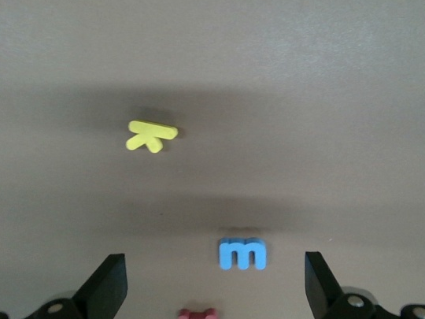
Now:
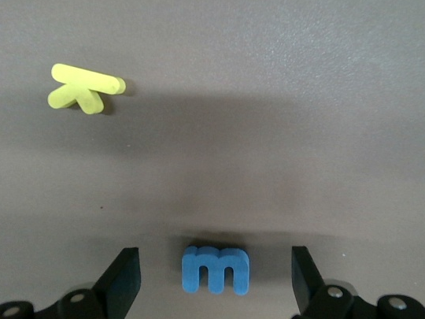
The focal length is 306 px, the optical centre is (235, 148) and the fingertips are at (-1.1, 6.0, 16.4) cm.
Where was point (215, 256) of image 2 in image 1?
[242, 244]
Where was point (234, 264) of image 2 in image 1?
[256, 248]
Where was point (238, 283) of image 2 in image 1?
[259, 261]
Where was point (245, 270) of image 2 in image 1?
[263, 252]
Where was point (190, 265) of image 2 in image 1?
[225, 250]
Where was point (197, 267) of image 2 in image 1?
[229, 252]
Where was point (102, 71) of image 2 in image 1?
[163, 122]
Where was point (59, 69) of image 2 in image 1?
[134, 124]
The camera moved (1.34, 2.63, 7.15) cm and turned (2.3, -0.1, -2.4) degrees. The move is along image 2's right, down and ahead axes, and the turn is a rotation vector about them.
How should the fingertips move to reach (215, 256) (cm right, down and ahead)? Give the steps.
Same point in image 1: (242, 244)
Lens distortion: small
Without the rotation = (242, 244) rotated by (-2.3, 0.1, 2.4) degrees = (238, 258)
Parallax in x = 238 - 215 = 23 px
Pixels from centre = 238 - 235 = 3 px
Depth = (focal length × move right - pixels from centre × move ahead) / parallax = (306 × 1.34 - 3 × 7.15) / 23 = (410.04 - 21.45) / 23 = 388.59 / 23 = 16.9 cm
Right of the camera = (x - centre x) × depth / focal length = (215 - 235) × 16.9 / 306 = -1.1 cm
Down from the camera = (y - centre y) × depth / focal length = (256 - 148) × 16.9 / 306 = 6.0 cm
Offset = (right, down, depth) - fingertips = (-1.1, 6.0, 16.9) - (-1.1, 6.0, 16.4) = (0.0, 0.0, 0.5) cm
Between the fingers? maybe
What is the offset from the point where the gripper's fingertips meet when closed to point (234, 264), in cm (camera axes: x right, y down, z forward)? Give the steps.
Same point in image 1: (256, 248)
Lens distortion: small
Without the rotation = (256, 248) rotated by (-2.3, 0.1, 2.4) degrees = (252, 263)
Parallax in x = 252 - 234 = 18 px
Pixels from centre = 252 - 235 = 17 px
Depth = (focal length × move right - pixels from centre × move ahead) / parallax = (306 × 1.34 - 17 × 7.15) / 18 = (410.04 - 121.55) / 18 = 288.49 / 18 = 16.0 cm
Right of the camera = (x - centre x) × depth / focal length = (234 - 235) × 16.0 / 306 = -0.1 cm
Down from the camera = (y - centre y) × depth / focal length = (264 - 148) × 16.0 / 306 = 6.1 cm
Offset = (right, down, depth) - fingertips = (-0.1, 6.1, 16.0) - (-1.1, 6.0, 16.4) = (1.0, 0.1, -0.4) cm
Between the fingers? yes
